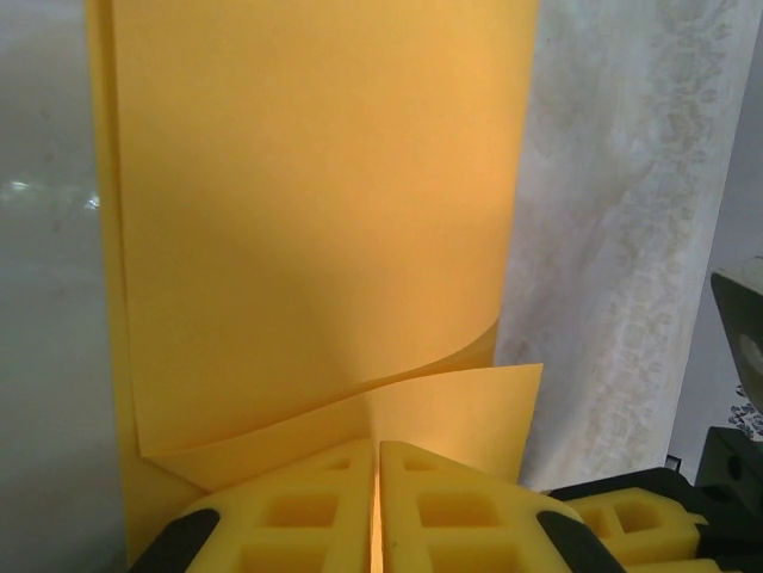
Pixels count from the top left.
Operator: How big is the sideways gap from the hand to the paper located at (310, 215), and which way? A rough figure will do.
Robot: 11 millimetres left
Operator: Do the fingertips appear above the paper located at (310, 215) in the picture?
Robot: no
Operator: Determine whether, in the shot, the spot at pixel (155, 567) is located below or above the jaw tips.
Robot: below
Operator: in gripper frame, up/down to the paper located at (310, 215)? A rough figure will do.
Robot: 50 millimetres up
